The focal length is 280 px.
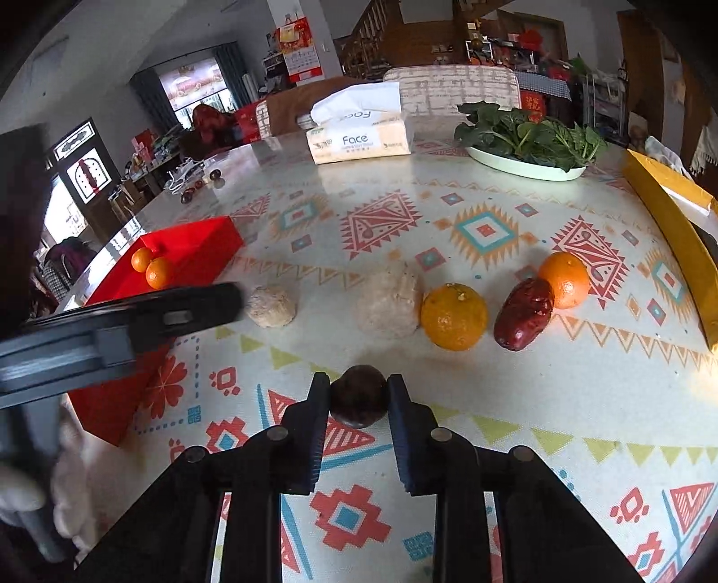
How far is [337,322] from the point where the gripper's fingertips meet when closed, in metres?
0.050

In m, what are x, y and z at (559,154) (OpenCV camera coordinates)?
(0.211, -0.159, 0.190)

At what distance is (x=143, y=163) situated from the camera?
9.341 ft

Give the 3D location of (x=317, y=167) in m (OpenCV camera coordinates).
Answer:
(-0.055, -0.208, 0.363)

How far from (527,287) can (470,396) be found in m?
0.063

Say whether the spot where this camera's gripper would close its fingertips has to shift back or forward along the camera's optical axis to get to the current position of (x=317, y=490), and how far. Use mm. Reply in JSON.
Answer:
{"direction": "back", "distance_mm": 23}

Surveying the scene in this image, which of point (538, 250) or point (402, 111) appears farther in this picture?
point (402, 111)

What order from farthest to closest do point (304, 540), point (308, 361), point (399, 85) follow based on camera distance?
point (399, 85)
point (308, 361)
point (304, 540)

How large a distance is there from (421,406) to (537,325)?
7.0 centimetres

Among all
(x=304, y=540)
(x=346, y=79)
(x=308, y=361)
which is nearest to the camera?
(x=304, y=540)

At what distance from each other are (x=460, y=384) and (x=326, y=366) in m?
0.073

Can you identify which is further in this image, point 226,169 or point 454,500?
point 226,169

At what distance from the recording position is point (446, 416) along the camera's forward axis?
11.6cm

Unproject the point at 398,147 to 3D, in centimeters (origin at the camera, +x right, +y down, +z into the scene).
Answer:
(5.6, -21.1, 31.1)

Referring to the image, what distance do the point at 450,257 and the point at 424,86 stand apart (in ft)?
2.457

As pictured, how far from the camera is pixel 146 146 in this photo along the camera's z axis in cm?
264.1

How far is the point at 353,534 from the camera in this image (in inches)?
3.54

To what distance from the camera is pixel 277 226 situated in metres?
0.269

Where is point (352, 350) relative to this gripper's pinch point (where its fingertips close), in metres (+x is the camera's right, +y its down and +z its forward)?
(-0.002, -0.014, 0.024)

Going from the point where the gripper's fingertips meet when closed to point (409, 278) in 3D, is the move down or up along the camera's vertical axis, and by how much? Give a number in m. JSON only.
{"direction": "up", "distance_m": 0.052}

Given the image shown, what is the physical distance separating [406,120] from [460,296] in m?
0.303

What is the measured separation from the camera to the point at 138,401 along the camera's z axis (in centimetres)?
16.1

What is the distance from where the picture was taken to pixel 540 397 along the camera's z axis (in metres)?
0.107

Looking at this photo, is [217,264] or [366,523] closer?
[366,523]

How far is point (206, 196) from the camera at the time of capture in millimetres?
441

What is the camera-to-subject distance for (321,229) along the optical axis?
0.242 m

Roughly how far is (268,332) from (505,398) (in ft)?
0.481
